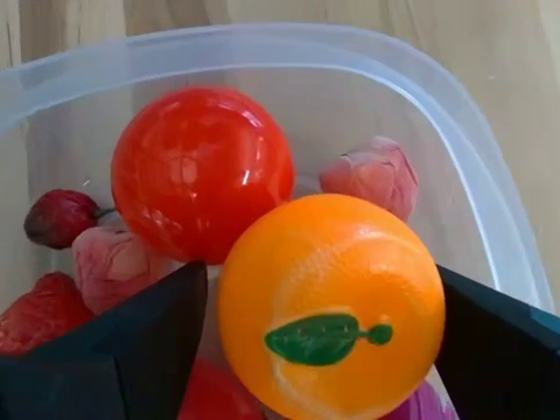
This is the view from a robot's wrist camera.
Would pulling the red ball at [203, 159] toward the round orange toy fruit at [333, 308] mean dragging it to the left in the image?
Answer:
No
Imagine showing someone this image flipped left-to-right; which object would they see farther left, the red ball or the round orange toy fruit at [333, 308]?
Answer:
The round orange toy fruit
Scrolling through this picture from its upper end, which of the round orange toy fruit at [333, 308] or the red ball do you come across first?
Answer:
The red ball
